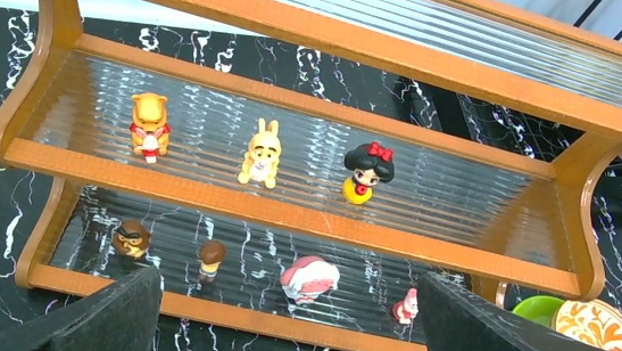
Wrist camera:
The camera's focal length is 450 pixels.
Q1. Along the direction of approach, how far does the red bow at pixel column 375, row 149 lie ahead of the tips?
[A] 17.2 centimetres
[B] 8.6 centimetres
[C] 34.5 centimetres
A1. A

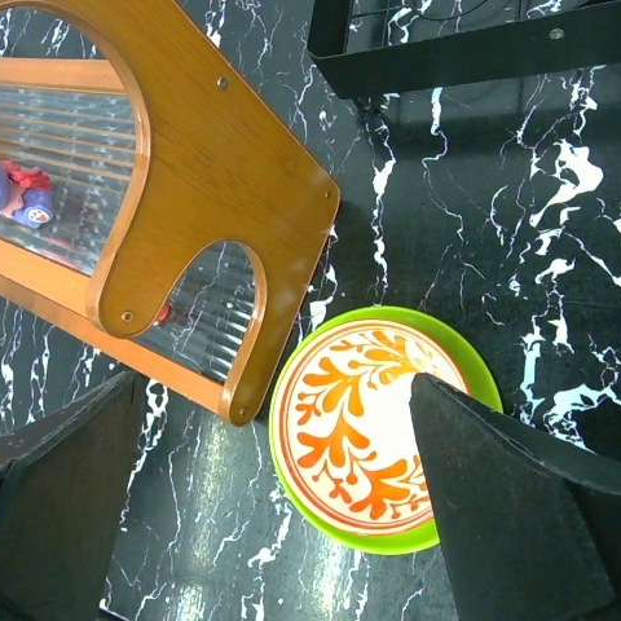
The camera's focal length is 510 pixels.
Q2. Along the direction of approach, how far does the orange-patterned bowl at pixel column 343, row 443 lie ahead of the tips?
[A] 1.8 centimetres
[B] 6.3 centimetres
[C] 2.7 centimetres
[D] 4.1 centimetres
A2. B

